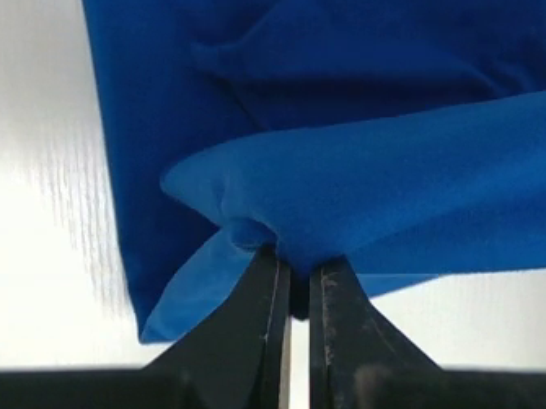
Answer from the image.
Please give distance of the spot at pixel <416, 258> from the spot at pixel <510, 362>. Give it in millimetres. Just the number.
267
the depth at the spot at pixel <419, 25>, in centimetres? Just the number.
30.4
